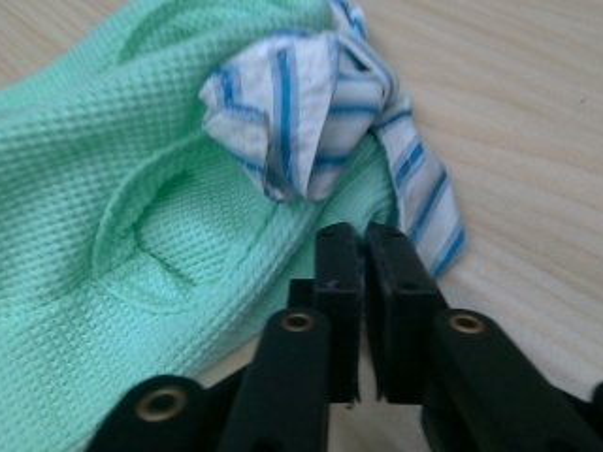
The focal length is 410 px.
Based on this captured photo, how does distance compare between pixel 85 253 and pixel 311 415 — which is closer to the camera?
pixel 311 415

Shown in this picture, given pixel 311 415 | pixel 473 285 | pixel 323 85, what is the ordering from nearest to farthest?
pixel 311 415 → pixel 323 85 → pixel 473 285

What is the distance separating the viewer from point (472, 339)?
0.062m

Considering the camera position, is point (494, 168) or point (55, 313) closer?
point (55, 313)

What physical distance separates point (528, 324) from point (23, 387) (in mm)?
126

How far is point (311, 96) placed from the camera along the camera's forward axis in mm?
96

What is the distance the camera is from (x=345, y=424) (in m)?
0.103

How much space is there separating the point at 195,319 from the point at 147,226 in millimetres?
34

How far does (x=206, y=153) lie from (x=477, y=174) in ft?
0.285

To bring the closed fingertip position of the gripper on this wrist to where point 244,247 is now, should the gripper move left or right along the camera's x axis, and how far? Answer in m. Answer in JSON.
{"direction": "left", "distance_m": 0.027}

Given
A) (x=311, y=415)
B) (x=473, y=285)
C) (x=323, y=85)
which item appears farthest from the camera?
(x=473, y=285)

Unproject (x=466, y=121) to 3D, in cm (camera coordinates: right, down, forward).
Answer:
(5.9, -3.7, 14.4)

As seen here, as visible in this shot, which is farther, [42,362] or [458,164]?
[458,164]

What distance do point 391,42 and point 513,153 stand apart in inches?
2.76

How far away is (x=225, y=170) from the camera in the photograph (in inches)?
4.81

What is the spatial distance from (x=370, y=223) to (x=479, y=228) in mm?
45

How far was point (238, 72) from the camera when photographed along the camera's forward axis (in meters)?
0.100

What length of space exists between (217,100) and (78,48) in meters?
0.088

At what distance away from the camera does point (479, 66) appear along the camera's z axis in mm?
156

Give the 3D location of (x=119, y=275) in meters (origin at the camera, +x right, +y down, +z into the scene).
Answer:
(-0.048, 0.013, 0.111)

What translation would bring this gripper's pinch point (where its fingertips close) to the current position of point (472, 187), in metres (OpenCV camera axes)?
(0.043, -0.019, 0.019)

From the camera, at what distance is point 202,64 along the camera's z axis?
0.105 m

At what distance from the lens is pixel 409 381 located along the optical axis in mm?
71

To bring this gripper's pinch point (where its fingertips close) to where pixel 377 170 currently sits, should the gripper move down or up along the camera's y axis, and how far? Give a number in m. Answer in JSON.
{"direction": "up", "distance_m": 0.022}

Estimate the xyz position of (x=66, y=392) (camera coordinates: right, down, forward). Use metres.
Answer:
(-0.053, 0.038, 0.094)

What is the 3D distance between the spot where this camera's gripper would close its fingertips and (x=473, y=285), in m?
0.038

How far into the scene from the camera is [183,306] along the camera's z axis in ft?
0.332
